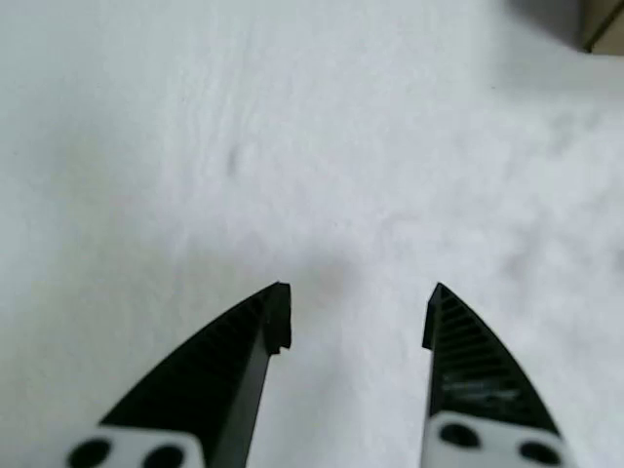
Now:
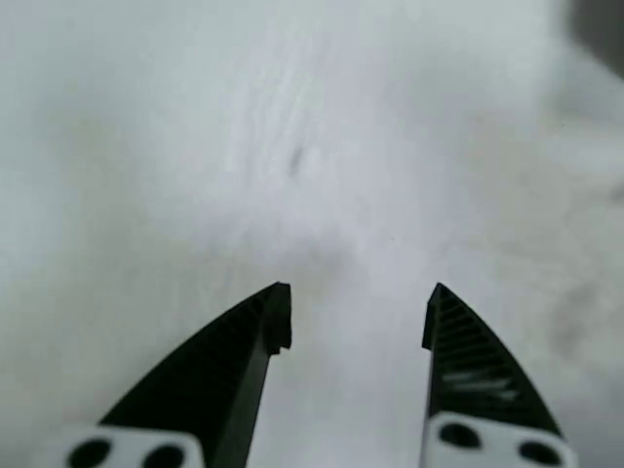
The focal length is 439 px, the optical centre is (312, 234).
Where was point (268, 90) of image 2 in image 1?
[198, 93]
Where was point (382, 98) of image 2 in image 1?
[312, 86]
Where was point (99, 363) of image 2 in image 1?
[62, 389]
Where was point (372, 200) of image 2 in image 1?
[313, 189]
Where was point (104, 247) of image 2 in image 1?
[53, 273]
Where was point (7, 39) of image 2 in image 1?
out of view
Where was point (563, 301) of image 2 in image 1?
[511, 264]
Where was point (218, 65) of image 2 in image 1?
[145, 76]
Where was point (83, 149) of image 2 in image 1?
[21, 179]
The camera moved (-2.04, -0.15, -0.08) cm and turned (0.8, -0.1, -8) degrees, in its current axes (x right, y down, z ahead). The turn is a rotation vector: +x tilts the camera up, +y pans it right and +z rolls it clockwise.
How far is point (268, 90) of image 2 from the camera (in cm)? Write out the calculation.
Match in image 1: (198, 93)
Lens distortion: small
Corrected for the turn = (198, 93) rotated by (-0.8, 0.1, 8) degrees = (220, 85)
Shift in x = 220 - 268 = -48 px
Pixels from centre = 220 - 312 = -92 px
Depth = (focal length · move right - pixels from centre · move ahead) / shift = (439 · (-2.04) - (-92) · (-0.08)) / (-48) = (-895.56 - 7.36) / (-48) = -902.92 / (-48) = 18.8 cm
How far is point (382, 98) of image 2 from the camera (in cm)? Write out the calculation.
Match in image 1: (312, 86)
Lens distortion: small
Corrected for the turn = (312, 86) rotated by (-0.8, 0.1, 8) degrees = (333, 94)
Shift in x = 333 - 382 = -49 px
Pixels from centre = 333 - 312 = 21 px
Depth = (focal length · move right - pixels from centre · move ahead) / shift = (439 · (-2.04) - 21 · (-0.08)) / (-49) = (-895.56 - (-1.68)) / (-49) = -893.88 / (-49) = 18.2 cm
